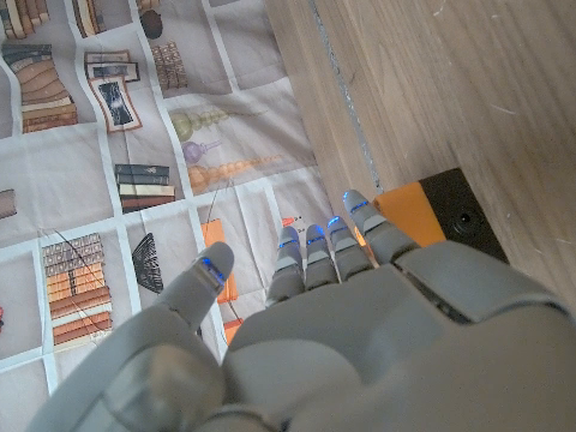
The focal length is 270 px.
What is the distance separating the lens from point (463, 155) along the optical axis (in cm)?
17.2

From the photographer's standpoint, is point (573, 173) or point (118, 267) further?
point (118, 267)

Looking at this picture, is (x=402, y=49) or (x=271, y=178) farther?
(x=271, y=178)

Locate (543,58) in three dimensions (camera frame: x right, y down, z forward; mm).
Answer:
(114, -65, 112)

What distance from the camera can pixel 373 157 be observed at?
12.22 inches

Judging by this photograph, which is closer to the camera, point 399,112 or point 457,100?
point 457,100

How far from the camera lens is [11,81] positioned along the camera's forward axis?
642 millimetres

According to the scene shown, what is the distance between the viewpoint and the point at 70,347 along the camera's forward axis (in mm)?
517

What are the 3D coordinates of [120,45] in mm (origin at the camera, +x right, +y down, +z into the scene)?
(-387, -367, 672)

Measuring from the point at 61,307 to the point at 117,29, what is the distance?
581mm

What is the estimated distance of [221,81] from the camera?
642 millimetres

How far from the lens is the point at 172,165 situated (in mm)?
594

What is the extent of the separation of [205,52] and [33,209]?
1.536ft

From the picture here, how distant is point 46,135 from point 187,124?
0.29 metres

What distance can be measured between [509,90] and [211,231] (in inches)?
20.28

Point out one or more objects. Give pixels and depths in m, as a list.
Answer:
- orange block (414,215): 0.165 m

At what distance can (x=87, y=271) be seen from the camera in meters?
0.55

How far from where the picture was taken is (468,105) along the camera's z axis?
0.16m
